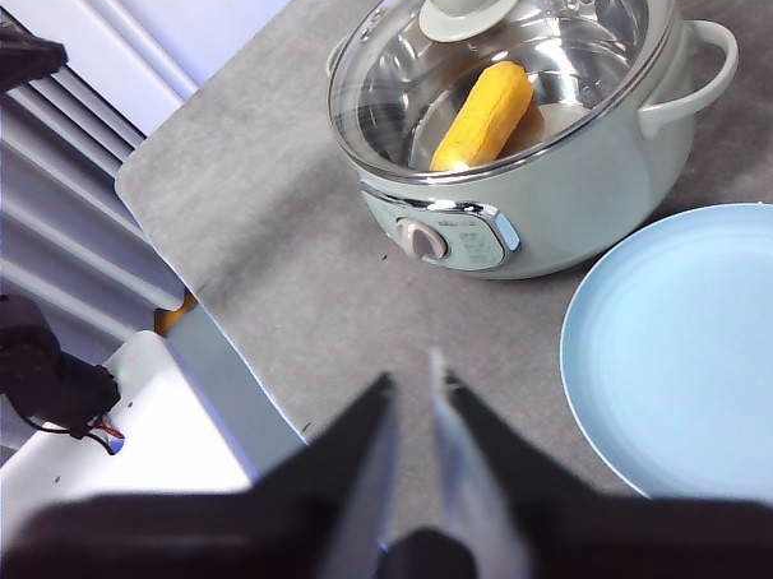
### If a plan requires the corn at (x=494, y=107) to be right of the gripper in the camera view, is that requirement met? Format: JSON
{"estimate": "yes"}

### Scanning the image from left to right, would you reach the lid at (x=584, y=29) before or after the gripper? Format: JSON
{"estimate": "after"}

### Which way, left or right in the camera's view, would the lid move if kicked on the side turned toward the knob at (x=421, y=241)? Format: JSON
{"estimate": "right"}

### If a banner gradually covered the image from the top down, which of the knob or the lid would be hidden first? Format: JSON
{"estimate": "the lid"}

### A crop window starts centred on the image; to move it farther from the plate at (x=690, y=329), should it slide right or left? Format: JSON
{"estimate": "left"}

